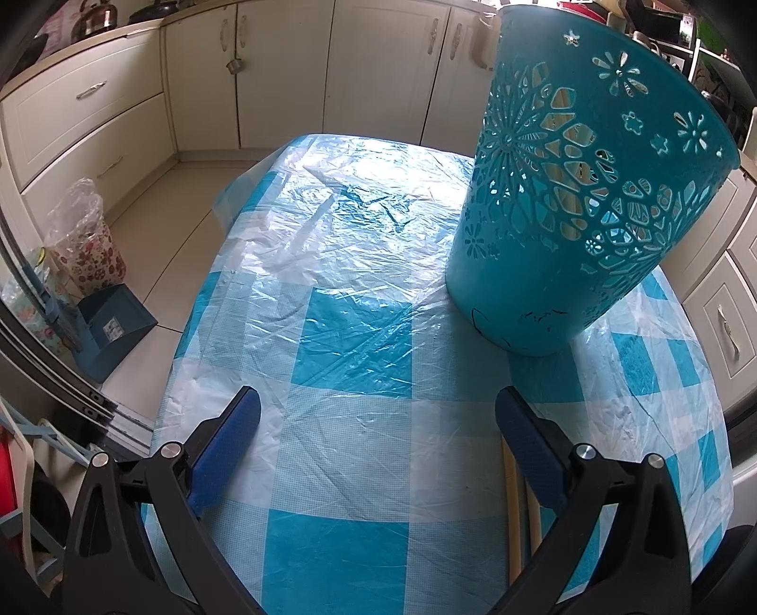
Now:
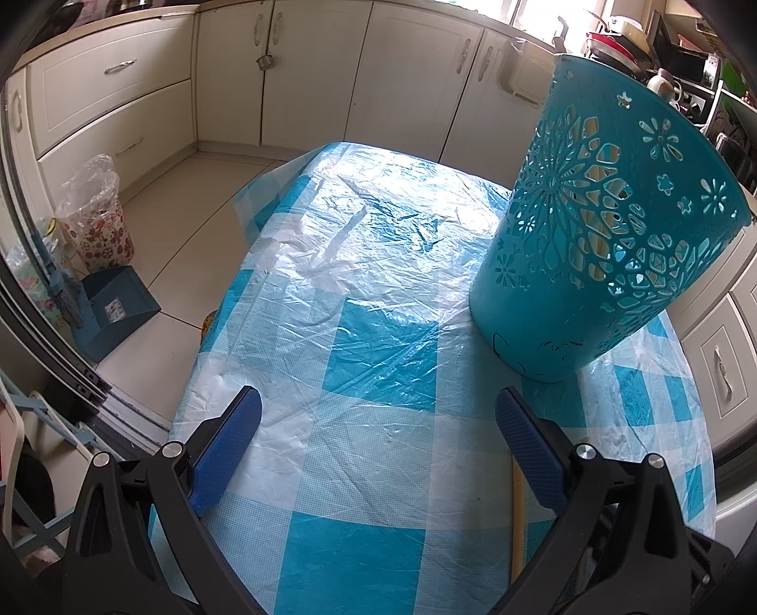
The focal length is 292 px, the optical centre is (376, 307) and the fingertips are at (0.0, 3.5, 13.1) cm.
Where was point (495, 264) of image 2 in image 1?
[465, 236]
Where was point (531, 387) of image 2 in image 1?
[519, 363]
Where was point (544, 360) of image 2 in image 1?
[528, 333]
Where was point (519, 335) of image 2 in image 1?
[497, 308]
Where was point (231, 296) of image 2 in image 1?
[201, 300]
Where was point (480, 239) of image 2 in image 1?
[456, 214]
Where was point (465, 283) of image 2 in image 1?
[441, 260]
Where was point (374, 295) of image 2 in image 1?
[343, 283]
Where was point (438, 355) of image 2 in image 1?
[413, 337]
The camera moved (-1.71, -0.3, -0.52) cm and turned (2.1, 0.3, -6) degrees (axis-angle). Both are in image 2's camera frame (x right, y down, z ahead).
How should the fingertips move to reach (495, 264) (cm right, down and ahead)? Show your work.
In image 1: (465, 236)
Lens distortion: too large to triangulate
Depth by eye ≈ 15.1 cm
Right of the camera ≈ 6.6 cm
Down from the camera ≈ -2.4 cm
From the fingertips = (right, down, depth) - fingertips = (6.6, -2.4, 15.1) - (0.0, 3.5, 13.1) = (6.6, -5.9, 2.0) cm
Between the fingers? no
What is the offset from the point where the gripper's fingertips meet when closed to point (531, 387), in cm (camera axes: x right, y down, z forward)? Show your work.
In image 1: (519, 363)
Lens distortion: too large to triangulate
Depth by eye ≈ 15.0 cm
Right of the camera ≈ 9.1 cm
Down from the camera ≈ 4.7 cm
From the fingertips = (right, down, depth) - fingertips = (9.1, 4.7, 15.0) - (0.0, 3.5, 13.1) = (9.1, 1.2, 1.9) cm
Between the fingers? no
